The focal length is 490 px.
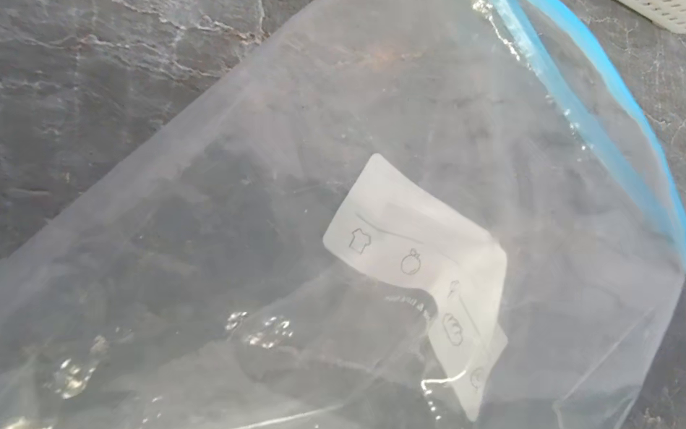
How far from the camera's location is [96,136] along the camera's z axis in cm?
18.8

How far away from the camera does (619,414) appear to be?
0.957ft

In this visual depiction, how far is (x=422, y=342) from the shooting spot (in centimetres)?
23.6

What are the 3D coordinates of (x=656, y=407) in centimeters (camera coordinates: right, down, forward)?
(21.1, 12.2, 30.9)

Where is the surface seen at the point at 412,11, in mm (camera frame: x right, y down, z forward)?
(38, -99, 263)

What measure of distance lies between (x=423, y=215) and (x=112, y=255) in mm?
141

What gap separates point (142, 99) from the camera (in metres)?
0.197

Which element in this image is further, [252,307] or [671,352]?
[671,352]

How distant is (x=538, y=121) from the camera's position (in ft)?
0.965

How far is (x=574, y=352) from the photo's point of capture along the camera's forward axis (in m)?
0.282

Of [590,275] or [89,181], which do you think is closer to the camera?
[89,181]

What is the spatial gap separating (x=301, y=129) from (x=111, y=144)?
0.253ft

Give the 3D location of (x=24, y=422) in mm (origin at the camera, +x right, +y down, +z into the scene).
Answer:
(-104, 65, 165)

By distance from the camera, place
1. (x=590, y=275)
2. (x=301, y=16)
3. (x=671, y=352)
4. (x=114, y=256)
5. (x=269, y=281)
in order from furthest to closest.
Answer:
(x=671, y=352)
(x=590, y=275)
(x=301, y=16)
(x=269, y=281)
(x=114, y=256)

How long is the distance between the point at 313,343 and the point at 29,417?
10.2cm

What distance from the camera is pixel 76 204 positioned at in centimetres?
18.1

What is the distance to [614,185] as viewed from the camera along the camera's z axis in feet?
1.044

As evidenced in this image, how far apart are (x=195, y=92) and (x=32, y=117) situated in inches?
2.25

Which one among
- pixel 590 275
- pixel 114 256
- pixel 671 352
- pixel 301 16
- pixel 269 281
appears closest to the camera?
pixel 114 256

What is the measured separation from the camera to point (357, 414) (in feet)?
0.706

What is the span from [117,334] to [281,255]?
68 mm

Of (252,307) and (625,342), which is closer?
(252,307)

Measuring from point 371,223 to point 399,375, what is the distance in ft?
0.226
